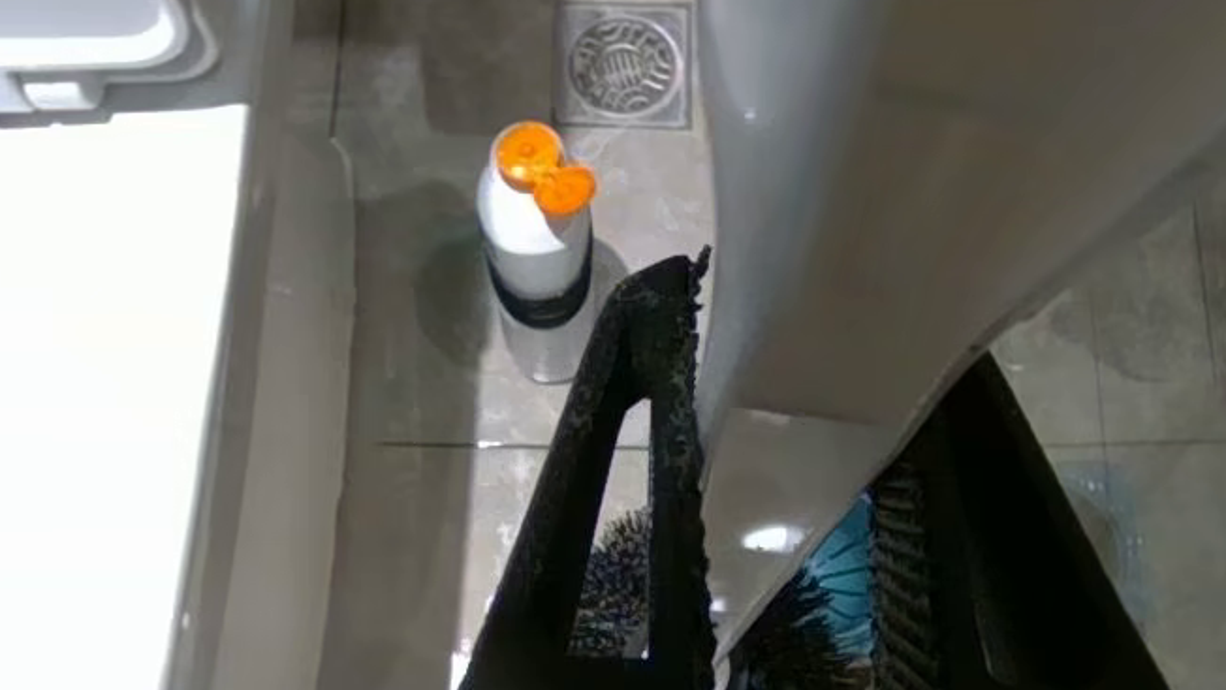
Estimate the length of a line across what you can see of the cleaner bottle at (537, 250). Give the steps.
True span ≈ 5.7 cm
Endpoints: (485, 250), (590, 251)
Apparent span = √((590 − 485)² + (251 − 250)²) = 105 px
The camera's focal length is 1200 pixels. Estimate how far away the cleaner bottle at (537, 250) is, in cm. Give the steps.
Depth = focal length × true span / apparent span = 1200 × 5.7 / 105 = 65.1 cm
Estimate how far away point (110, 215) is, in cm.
43.6
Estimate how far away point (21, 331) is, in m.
0.426
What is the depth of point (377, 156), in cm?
91.1
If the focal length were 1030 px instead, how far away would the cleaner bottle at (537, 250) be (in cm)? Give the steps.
Depth = focal length × true span / apparent span = 1030 × 5.7 / 105 = 55.9 cm
